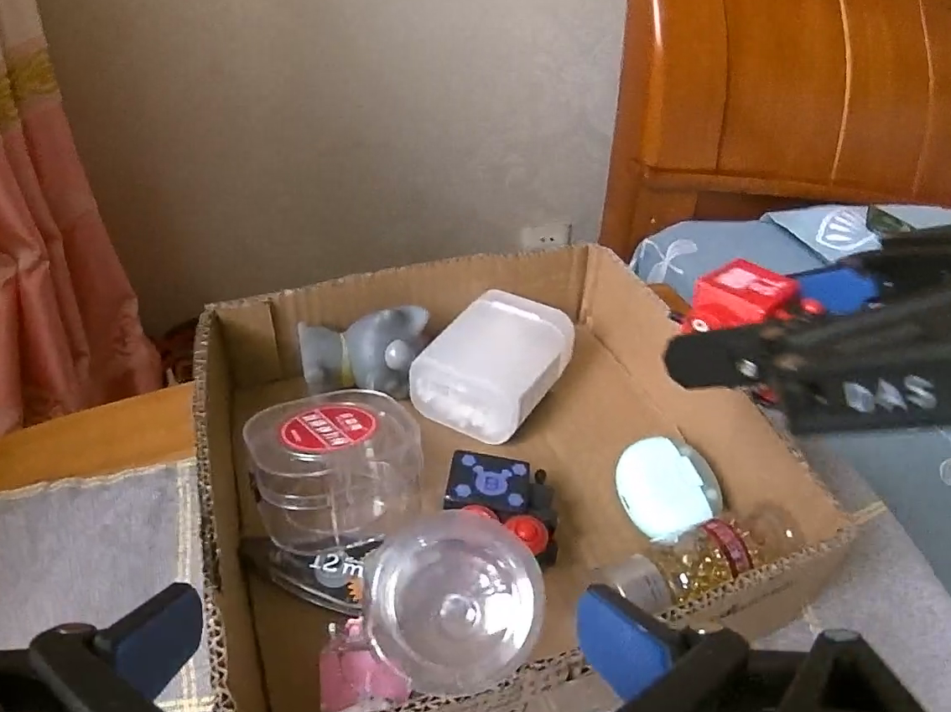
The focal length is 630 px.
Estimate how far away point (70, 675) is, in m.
0.078
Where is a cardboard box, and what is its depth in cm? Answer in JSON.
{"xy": [614, 397], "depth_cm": 35.7}
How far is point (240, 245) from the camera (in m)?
0.869
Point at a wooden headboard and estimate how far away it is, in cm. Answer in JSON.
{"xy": [823, 41], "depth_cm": 58.8}
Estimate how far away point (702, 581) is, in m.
0.219
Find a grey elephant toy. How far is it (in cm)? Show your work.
Position in the image: (376, 351)
Edges: (300, 352), (418, 352)
Size in pixels = 418 - 300 = 118 px
Real size ~ 6.4 cm
Distance = focal length * real size / size in pixels = 630 * 6.4 / 118 = 34.2 cm
